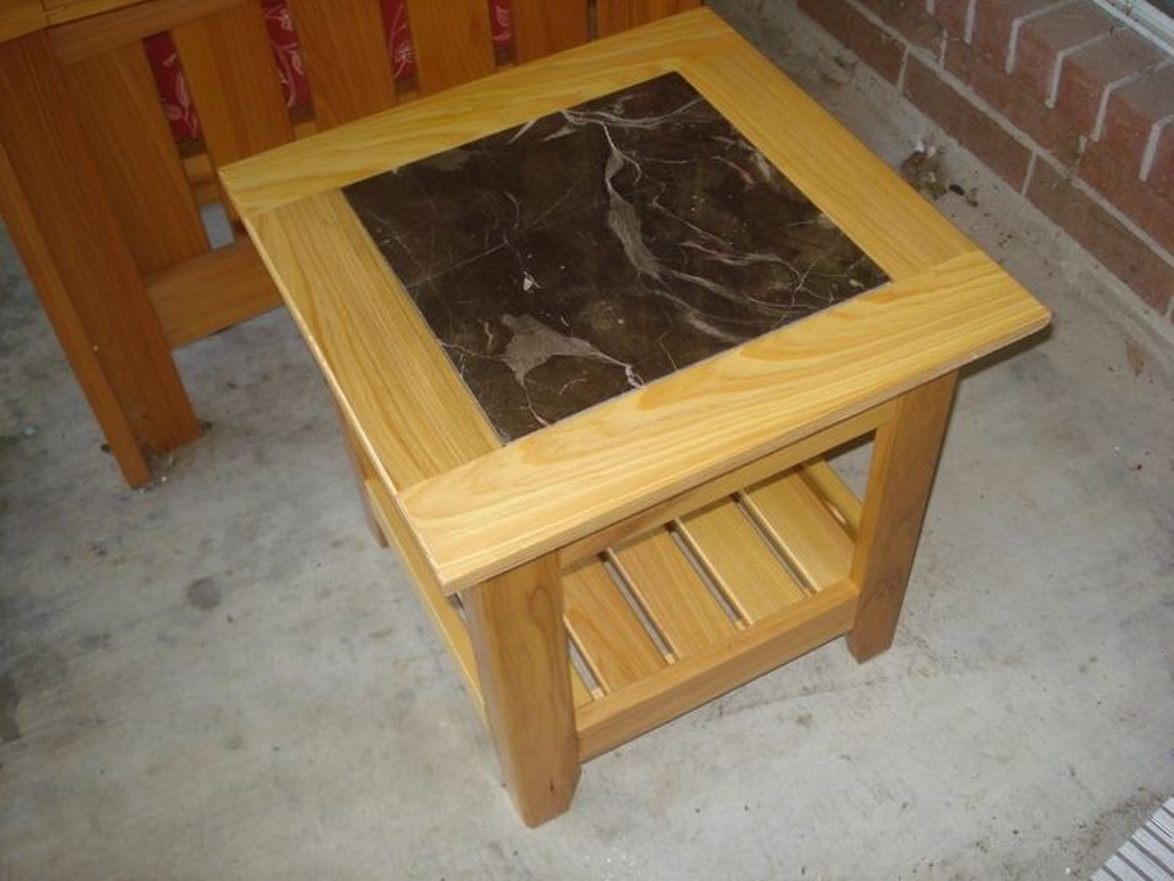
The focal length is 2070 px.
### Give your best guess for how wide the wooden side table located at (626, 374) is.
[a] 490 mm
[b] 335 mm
[a]

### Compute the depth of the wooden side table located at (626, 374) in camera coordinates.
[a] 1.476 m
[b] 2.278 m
[a]

